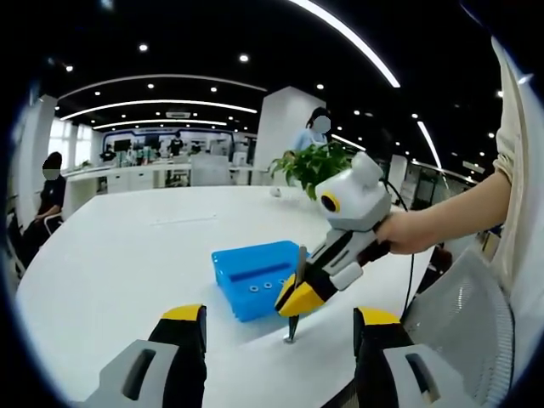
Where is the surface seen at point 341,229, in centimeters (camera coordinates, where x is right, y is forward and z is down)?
(7.8, 22.5, 1.2)

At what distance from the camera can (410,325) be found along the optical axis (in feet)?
0.698

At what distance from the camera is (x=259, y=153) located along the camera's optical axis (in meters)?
3.563

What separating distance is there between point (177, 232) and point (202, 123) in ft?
16.907

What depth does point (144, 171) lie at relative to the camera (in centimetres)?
188.6

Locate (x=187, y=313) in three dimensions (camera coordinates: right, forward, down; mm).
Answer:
(-55, 84, 53)

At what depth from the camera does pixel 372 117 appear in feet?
10.979

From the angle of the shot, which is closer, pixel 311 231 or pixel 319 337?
pixel 319 337

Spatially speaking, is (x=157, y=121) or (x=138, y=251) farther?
(x=157, y=121)

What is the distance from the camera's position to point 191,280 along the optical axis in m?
0.280

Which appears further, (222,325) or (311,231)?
(311,231)

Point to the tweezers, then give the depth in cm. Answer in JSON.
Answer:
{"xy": [293, 326], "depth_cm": 18.6}

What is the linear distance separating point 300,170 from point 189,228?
523 millimetres

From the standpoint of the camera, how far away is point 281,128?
117.66 inches

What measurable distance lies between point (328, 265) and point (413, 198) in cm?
546.9

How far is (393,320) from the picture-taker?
0.079 m

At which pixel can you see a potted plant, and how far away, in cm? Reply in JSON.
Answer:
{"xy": [315, 167], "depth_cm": 70.2}

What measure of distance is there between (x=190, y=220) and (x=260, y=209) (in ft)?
1.004

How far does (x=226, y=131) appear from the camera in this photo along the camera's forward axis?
4.564 meters
